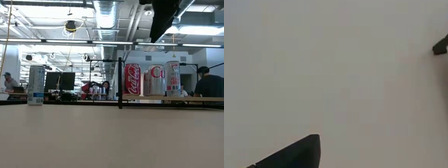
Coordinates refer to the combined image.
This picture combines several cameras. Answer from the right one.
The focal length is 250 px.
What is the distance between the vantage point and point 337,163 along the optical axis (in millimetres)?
291

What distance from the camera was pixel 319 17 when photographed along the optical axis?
32.3cm

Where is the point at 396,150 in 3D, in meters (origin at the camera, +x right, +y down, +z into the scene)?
(0.076, 0.082, 0.295)

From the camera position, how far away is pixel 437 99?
0.308 m

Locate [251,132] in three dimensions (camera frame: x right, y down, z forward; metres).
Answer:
(-0.094, 0.056, 0.295)

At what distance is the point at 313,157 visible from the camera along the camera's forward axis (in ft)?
0.322

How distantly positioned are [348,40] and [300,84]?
3.17 inches

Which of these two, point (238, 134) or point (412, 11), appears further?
point (412, 11)

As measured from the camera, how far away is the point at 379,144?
0.970 feet

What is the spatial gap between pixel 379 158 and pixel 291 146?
222 millimetres

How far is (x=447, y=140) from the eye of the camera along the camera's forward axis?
298mm

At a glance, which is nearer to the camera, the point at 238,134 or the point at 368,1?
the point at 238,134

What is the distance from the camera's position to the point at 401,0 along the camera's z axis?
332 mm

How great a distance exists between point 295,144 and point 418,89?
0.814 feet

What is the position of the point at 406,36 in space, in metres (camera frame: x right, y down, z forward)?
(0.093, -0.062, 0.323)

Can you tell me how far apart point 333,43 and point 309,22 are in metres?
0.040

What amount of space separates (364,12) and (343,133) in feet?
0.517

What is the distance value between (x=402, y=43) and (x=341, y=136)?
0.473 ft

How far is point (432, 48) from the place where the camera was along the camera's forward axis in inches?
12.53

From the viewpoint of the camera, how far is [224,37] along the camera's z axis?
315 millimetres
